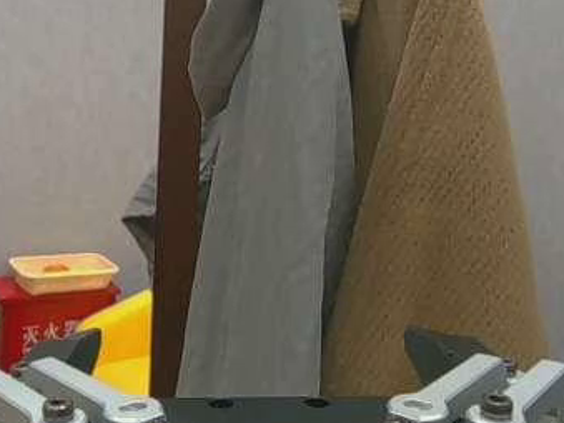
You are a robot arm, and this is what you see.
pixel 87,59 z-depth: 2.0 metres
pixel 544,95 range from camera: 1.8 metres
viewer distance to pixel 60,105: 2.0 metres
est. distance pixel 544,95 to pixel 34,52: 1.5 metres
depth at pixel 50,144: 2.0 metres
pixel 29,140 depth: 1.9 metres
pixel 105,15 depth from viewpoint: 2.0 metres
